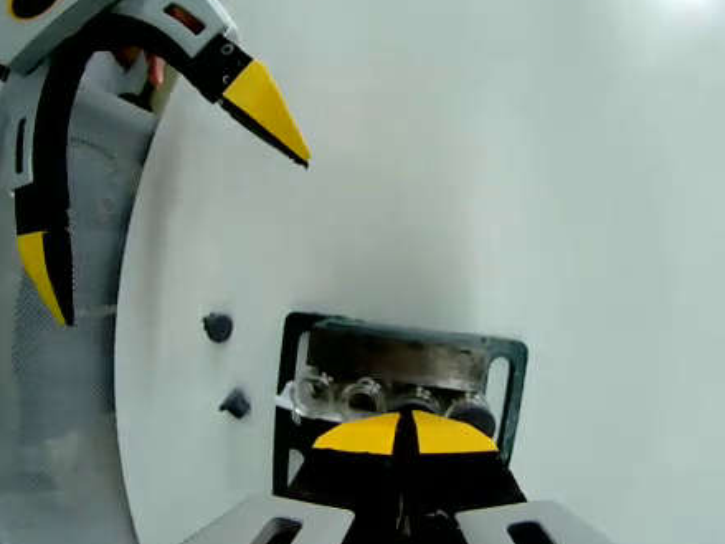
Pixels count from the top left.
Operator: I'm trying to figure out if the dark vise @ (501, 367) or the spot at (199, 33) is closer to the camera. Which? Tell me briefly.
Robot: The spot at (199, 33) is closer to the camera.
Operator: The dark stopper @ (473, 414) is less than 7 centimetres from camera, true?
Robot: No
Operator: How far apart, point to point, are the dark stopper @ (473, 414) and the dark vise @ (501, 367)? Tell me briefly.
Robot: They're about 6.6 centimetres apart.
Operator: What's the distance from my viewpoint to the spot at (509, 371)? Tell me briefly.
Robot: Around 17.7 centimetres.
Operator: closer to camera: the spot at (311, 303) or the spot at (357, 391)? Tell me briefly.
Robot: It's the spot at (357, 391).
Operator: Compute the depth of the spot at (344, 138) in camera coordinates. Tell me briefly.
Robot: Roughly 21.6 centimetres.
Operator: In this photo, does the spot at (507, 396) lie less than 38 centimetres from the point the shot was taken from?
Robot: Yes
